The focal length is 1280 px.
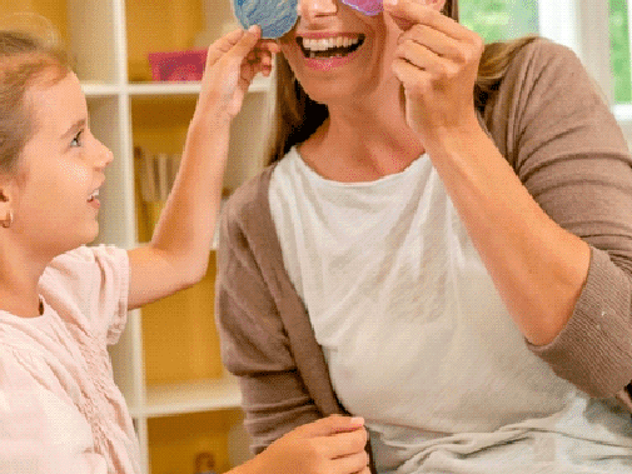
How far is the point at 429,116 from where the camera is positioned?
1328mm

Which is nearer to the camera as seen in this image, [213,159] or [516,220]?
[516,220]

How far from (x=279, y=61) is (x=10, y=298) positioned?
0.55m

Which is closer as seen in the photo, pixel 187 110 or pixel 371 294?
pixel 371 294

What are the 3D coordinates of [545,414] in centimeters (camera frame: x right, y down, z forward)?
(26, 20, 147)

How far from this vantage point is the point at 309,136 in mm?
1773

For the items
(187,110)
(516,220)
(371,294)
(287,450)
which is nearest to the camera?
(287,450)

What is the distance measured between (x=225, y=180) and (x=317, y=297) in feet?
7.02

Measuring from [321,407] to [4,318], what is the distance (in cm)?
45

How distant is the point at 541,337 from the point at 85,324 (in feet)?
1.69

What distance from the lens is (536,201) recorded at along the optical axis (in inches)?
57.6

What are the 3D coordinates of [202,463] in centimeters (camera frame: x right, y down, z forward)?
(-32, 64, 368)

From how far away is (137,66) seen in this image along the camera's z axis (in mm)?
3804

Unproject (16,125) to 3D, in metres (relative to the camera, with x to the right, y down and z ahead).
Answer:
(-0.33, -0.12, 1.39)

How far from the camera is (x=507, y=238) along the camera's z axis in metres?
1.31

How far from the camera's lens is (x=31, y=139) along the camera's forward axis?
4.56 feet

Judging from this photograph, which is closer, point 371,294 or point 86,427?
point 86,427

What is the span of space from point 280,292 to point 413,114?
355mm

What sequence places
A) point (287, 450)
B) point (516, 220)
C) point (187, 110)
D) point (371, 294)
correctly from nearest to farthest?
1. point (287, 450)
2. point (516, 220)
3. point (371, 294)
4. point (187, 110)

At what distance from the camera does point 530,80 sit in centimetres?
155

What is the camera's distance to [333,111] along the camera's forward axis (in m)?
1.69

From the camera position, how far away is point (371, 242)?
156 cm

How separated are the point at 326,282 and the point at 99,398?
1.05ft
